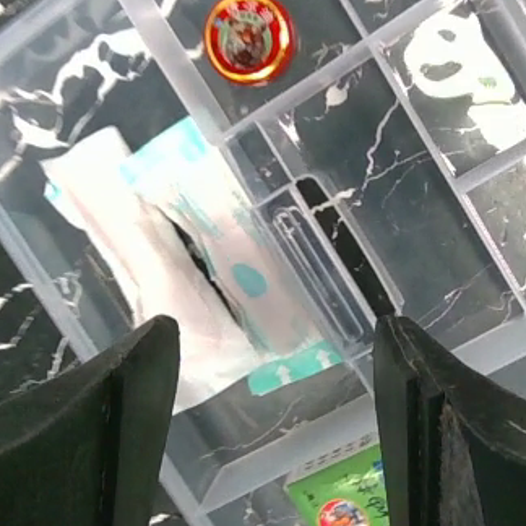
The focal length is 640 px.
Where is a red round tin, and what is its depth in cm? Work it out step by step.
Pixel: (249, 30)
Edge pixels: (205, 37), (294, 37)
Span in the image = 294 − 205 = 89 px
Physical span ≈ 2.6 cm
Distance from the camera = focal length × physical span / span in the image = 640 × 2.6 / 89 = 18.7 cm
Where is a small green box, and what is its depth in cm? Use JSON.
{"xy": [338, 495], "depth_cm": 18.7}
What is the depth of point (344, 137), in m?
0.190
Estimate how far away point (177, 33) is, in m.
0.192
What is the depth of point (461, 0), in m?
0.176
